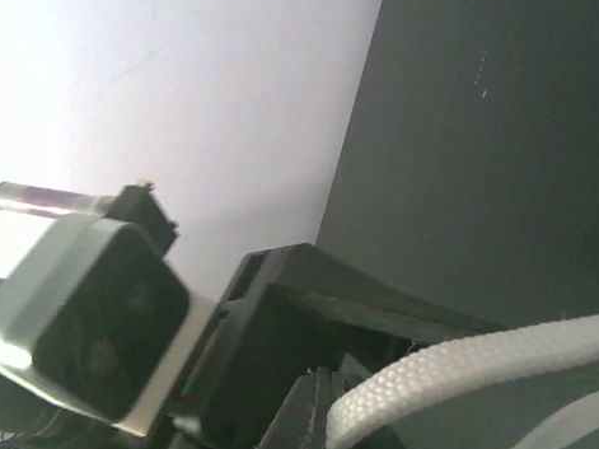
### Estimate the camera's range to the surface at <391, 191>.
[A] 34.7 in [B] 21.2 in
B

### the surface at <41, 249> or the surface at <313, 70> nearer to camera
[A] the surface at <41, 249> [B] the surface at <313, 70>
A

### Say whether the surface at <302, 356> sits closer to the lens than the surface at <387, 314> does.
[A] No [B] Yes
A

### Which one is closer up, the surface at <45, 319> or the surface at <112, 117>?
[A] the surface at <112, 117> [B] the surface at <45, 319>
B

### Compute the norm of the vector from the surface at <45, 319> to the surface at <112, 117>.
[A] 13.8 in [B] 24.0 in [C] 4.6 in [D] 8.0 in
B

